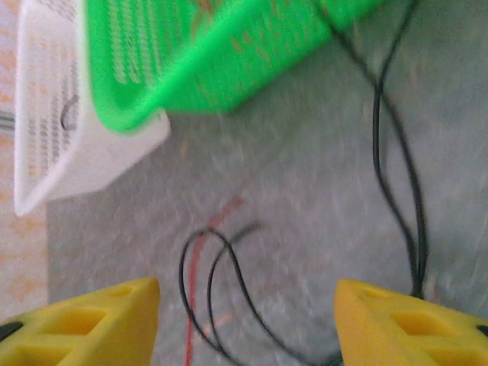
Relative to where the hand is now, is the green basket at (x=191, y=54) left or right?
Left

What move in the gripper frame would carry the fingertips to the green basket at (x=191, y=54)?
2.8 cm to the left, 6.4 cm up, 8.7 cm forward

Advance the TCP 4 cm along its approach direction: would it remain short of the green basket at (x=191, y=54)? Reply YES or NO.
YES

